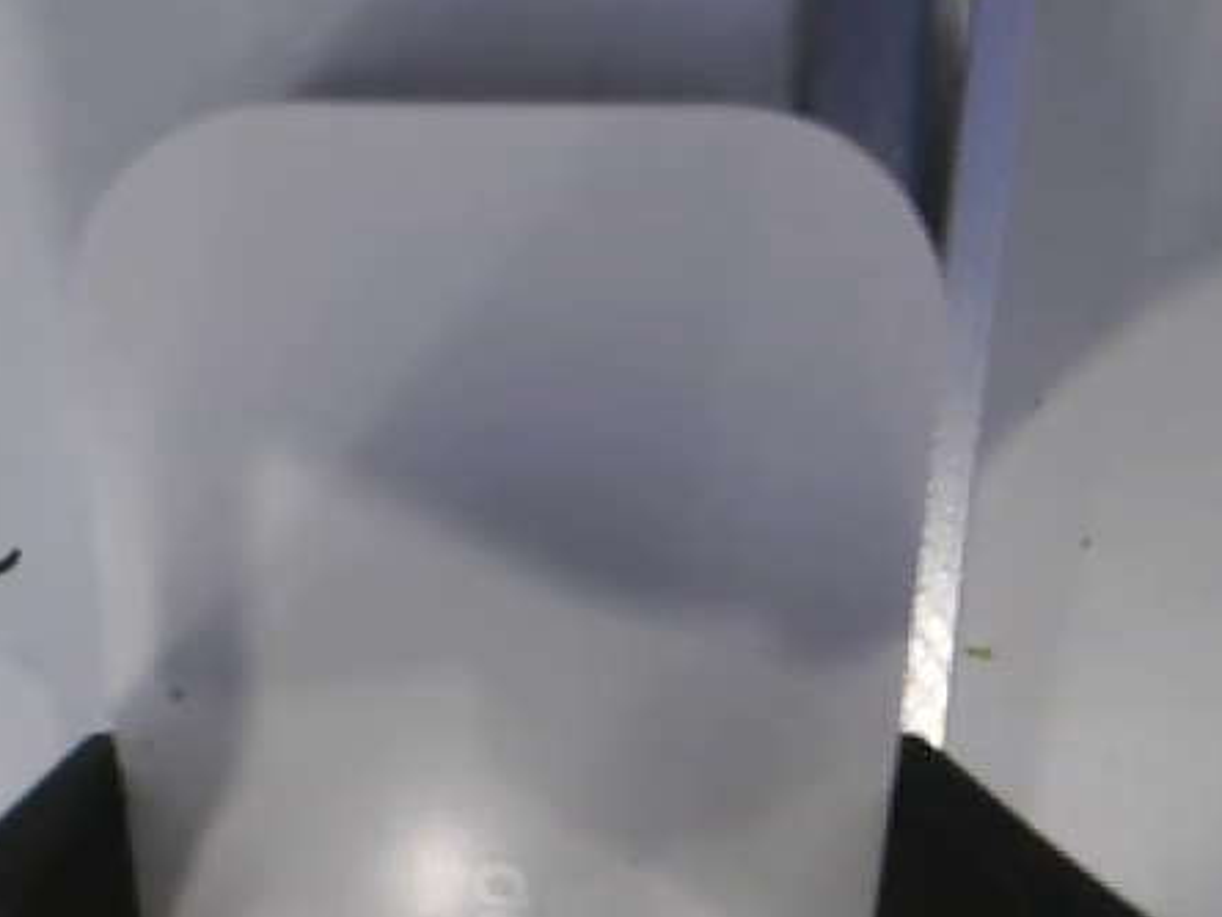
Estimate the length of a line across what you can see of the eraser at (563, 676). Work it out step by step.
Physical size ≈ 5.9 cm
Opposite edges: (133, 676), (898, 676)
Size in the image = 898 - 133 = 765 px
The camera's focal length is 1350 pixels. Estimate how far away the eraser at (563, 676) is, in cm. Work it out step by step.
Distance = focal length * physical size / size in the image = 1350 * 5.9 / 765 = 10.4 cm
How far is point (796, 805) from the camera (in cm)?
10.6
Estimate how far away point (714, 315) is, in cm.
9.3
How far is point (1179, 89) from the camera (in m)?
0.121
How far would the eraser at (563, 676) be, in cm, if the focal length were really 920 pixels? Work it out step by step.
Distance = focal length * physical size / size in the image = 920 * 5.9 / 765 = 7.1 cm
